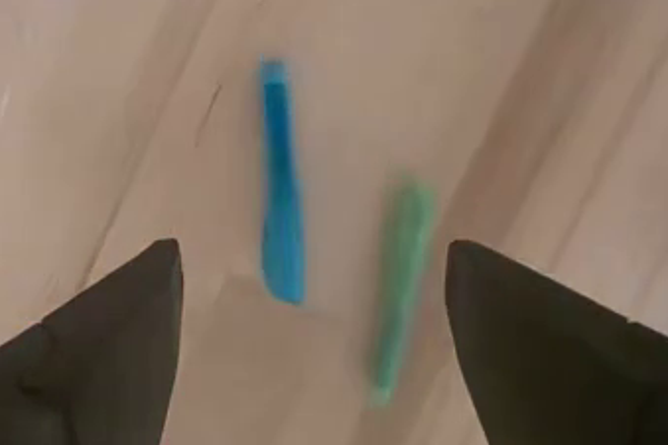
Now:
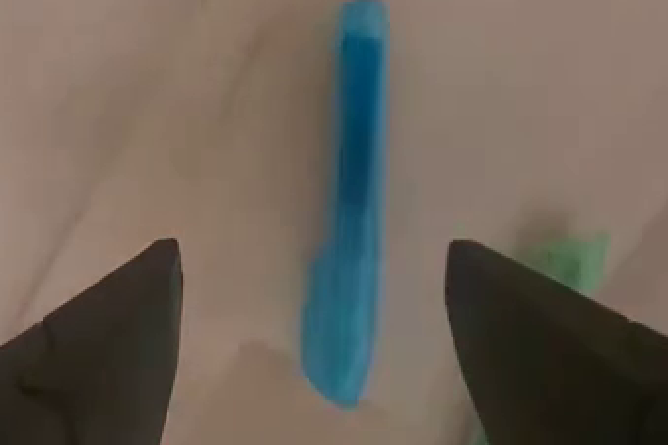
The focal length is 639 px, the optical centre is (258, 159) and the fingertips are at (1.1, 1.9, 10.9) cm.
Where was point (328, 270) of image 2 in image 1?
[272, 218]
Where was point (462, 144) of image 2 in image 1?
[344, 135]
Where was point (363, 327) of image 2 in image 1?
[297, 249]
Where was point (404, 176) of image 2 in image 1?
[312, 158]
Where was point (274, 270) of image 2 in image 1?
[241, 224]
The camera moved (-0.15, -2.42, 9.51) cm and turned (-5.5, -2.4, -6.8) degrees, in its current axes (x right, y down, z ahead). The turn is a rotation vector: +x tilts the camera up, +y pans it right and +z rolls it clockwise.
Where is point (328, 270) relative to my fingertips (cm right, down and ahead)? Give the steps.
In image 1: (272, 218)
Lens distortion: small
Without the rotation = (272, 218) rotated by (5.5, 2.4, 6.8) degrees = (295, 159)
Parallax in y = 159 - 270 = -111 px
Pixels from centre = 159 - 159 = 0 px
Depth = (focal length * move down - pixels from centre * move ahead) / parallax = (639 * (-2.42) - 0 * 9.51) / (-111) = (-1546.38 - 0) / (-111) = -1546.38 / (-111) = 13.9 cm
Right of the camera = (x - centre x) * depth / focal length = (328 - 258) * 13.9 / 639 = 1.5 cm
Down from the camera = (y - centre y) * depth / focal length = (270 - 159) * 13.9 / 639 = 2.4 cm
From the fingertips = (right, down, depth) - fingertips = (1.5, 2.4, 13.9) - (1.1, 1.9, 10.9) = (0.4, 0.5, 3.0) cm
Would closing now pinch that exact spot? no
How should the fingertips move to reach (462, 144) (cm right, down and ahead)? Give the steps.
In image 1: (344, 135)
Lens distortion: small
Without the rotation = (344, 135) rotated by (5.5, 2.4, 6.8) degrees = (378, 85)
Parallax in x = 378 - 462 = -84 px
Pixels from centre = 378 - 258 = 120 px
Depth = (focal length * move right - pixels from centre * move ahead) / parallax = (639 * (-0.15) - 120 * 9.51) / (-84) = (-95.85 - 1141.2) / (-84) = -1237.05 / (-84) = 14.7 cm
Right of the camera = (x - centre x) * depth / focal length = (462 - 258) * 14.7 / 639 = 4.7 cm
Down from the camera = (y - centre y) * depth / focal length = (144 - 159) * 14.7 / 639 = -0.3 cm
From the fingertips = (right, down, depth) - fingertips = (4.7, -0.3, 14.7) - (1.1, 1.9, 10.9) = (3.6, -2.2, 3.8) cm
Would closing now pinch that exact spot? no
